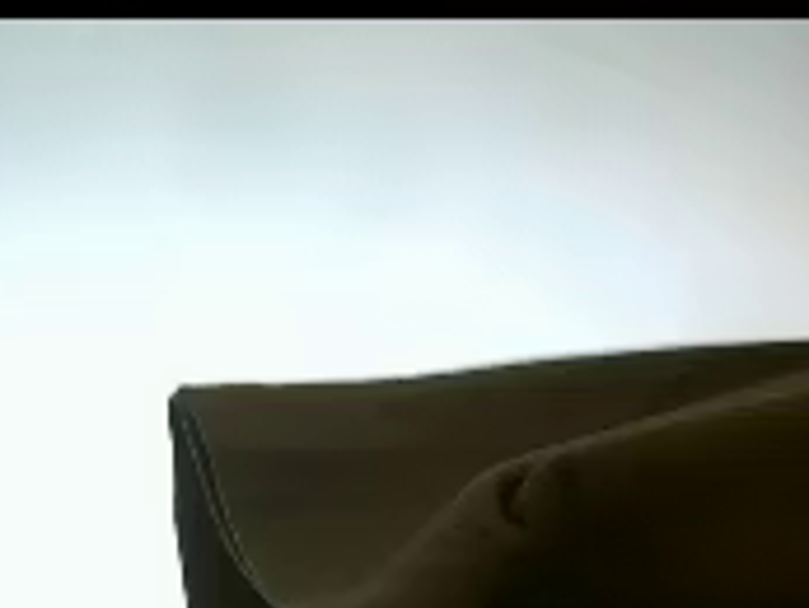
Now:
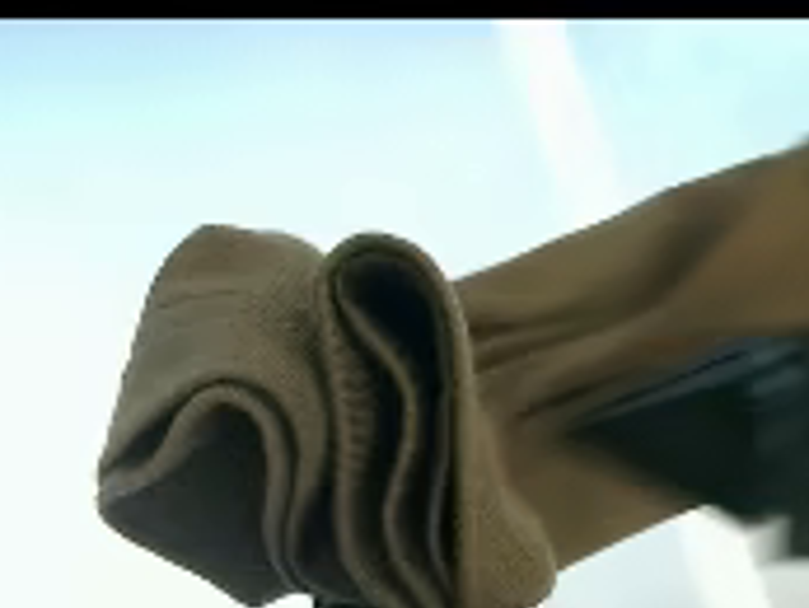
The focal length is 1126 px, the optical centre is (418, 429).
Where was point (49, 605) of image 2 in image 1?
out of view
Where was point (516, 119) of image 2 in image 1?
out of view
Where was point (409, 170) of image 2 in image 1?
out of view
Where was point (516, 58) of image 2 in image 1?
out of view
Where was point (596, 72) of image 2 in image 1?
out of view
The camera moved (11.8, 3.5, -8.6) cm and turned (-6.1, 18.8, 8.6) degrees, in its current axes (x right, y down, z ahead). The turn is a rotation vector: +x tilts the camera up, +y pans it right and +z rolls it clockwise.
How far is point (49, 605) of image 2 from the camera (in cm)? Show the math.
In image 1: out of view, so can't triangulate
Depth by eye ≈ 41.2 cm
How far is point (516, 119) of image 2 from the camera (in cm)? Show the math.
In image 1: out of view, so can't triangulate
Depth by eye ≈ 56.2 cm
